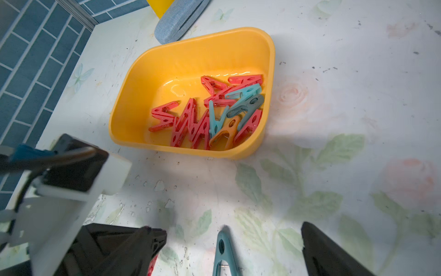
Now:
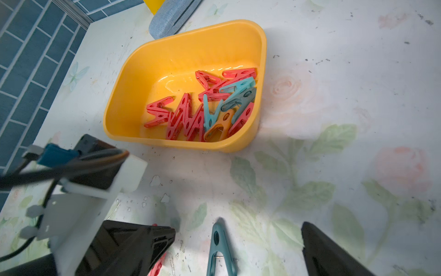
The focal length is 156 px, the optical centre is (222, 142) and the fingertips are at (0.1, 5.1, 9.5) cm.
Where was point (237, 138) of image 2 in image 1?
[245, 147]
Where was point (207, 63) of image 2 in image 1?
[212, 68]
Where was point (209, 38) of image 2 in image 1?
[216, 44]
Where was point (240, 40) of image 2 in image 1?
[247, 47]
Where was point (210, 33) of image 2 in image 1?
[217, 40]
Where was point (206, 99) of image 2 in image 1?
[212, 105]
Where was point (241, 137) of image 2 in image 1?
[249, 146]
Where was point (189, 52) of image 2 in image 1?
[195, 57]
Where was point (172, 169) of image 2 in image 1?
[176, 175]
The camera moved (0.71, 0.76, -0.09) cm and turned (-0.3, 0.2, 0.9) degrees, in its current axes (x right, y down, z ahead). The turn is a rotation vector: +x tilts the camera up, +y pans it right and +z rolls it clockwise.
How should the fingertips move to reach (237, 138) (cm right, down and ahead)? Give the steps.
Same point in image 1: (245, 147)
Lens distortion: small
Without the rotation = (245, 147) rotated by (0.3, -0.2, -0.9) degrees = (245, 146)
Disparity in x = 245 - 237 = 8 px, too small to triangulate
Depth ≈ 15.7 cm
Right of the camera = (x - centre x) · depth / focal length = (237 - 222) · 15.7 / 156 = 1.5 cm
Down from the camera = (y - centre y) · depth / focal length = (138 - 142) · 15.7 / 156 = -0.4 cm
Offset = (right, down, depth) - fingertips = (1.5, -0.4, 15.7) - (0.1, 5.1, 9.5) = (1.4, -5.5, 6.2) cm
Would the fingertips close on that exact spot? no
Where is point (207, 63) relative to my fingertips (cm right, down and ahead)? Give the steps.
Same point in image 1: (212, 68)
Lens distortion: small
Without the rotation = (212, 68) rotated by (0.3, -0.2, -0.9) degrees = (210, 67)
Disparity in y = 67 - 63 = 4 px, too small to triangulate
Depth ≈ 27.6 cm
Right of the camera ≈ -2.7 cm
Down from the camera ≈ -13.1 cm
Offset = (right, down, depth) - fingertips = (-2.7, -13.1, 27.6) - (0.1, 5.1, 9.5) = (-2.8, -18.2, 18.1) cm
Would the fingertips close on that exact spot? no
